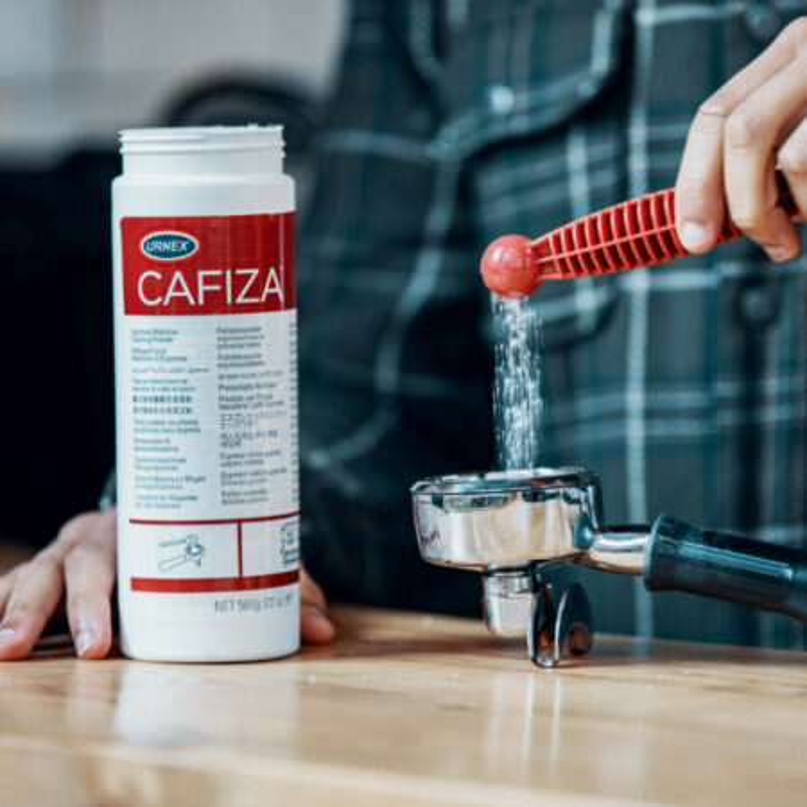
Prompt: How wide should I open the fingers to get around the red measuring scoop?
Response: 2.2 cm

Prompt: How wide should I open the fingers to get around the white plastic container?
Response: 6.7 cm

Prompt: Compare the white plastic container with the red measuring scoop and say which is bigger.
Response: the white plastic container

